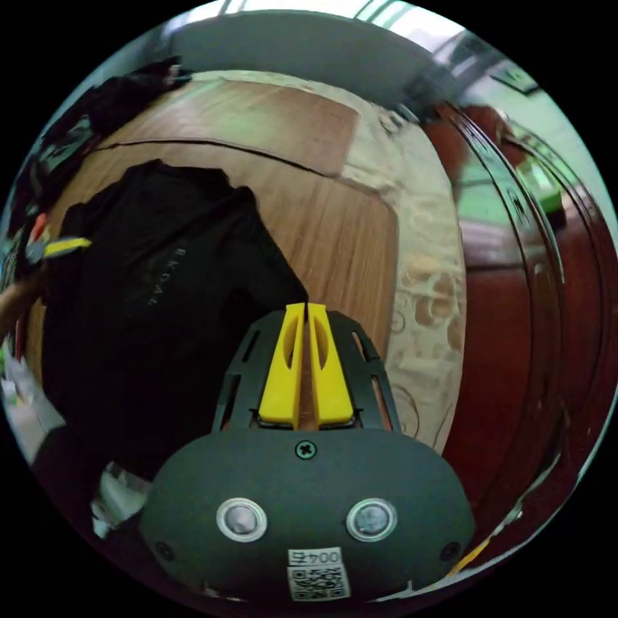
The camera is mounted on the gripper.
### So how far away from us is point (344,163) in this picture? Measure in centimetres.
Around 34.8 cm.

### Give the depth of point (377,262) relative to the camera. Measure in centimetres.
That's 31.5 cm.

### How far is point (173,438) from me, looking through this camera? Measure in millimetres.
Its depth is about 214 mm.

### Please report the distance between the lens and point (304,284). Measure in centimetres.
I'd estimate 27.4 cm.

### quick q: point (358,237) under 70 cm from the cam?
yes

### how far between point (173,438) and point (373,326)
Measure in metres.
Close to 0.417 m.

